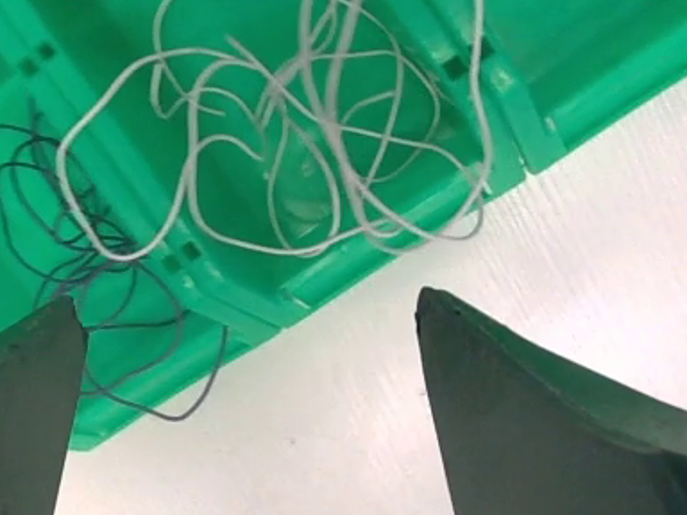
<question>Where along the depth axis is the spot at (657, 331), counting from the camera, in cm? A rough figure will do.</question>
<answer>33 centimetres</answer>
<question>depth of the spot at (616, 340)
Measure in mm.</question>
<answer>328 millimetres</answer>
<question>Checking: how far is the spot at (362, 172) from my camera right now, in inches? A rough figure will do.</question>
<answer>12 inches</answer>
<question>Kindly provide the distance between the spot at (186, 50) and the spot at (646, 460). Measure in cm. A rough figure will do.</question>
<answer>27 centimetres</answer>
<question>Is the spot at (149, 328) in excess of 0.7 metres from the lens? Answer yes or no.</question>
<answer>No</answer>
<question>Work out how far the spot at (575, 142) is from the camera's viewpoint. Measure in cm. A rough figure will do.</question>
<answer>27 centimetres</answer>
